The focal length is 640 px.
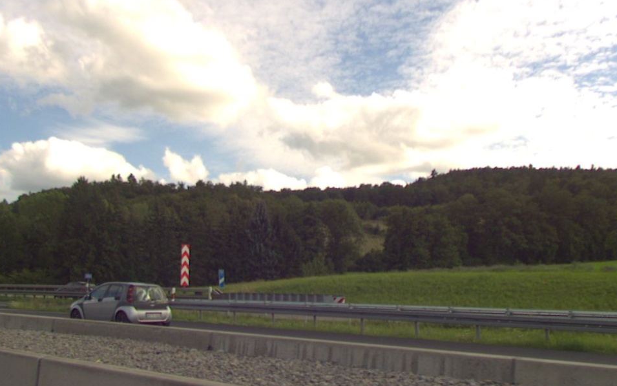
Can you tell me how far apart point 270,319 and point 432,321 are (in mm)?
8959

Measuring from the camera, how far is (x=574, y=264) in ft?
197

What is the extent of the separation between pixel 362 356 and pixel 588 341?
22.6 ft

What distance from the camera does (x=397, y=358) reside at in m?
13.4

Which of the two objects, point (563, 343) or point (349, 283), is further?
point (349, 283)

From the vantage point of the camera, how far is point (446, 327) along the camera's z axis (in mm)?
22673

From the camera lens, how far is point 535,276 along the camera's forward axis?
47.7m

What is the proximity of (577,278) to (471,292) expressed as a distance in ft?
23.2

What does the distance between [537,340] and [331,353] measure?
6617mm

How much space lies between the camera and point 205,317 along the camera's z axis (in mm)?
17792

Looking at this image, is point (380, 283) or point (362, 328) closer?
point (362, 328)

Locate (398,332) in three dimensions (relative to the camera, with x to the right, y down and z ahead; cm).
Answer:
(294, 445, 2098)

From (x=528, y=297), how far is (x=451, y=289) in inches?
225

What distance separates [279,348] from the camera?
1474 cm

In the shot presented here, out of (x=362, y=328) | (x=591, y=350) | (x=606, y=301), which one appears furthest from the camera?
(x=606, y=301)

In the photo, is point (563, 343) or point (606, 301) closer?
point (563, 343)

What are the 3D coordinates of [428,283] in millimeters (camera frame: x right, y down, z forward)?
(9223, 6835, 50018)

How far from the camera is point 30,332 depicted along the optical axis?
31.2 ft

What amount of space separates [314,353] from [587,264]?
164 ft

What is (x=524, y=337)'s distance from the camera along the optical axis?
1774 centimetres

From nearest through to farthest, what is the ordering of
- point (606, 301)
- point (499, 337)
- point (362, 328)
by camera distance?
point (499, 337) < point (362, 328) < point (606, 301)

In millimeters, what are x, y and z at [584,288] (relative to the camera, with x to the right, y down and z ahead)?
(18347, 6171, 43494)

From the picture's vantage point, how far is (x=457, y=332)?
71.7 feet
